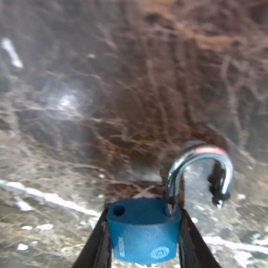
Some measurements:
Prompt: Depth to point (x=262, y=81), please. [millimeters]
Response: 57mm

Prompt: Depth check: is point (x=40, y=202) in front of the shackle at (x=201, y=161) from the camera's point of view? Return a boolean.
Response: false

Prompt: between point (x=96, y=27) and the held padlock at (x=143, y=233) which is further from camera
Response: the held padlock at (x=143, y=233)

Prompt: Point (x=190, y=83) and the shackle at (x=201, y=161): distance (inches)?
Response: 1.5in

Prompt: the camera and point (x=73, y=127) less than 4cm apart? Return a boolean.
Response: false

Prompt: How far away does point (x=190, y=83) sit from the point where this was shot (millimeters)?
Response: 60mm

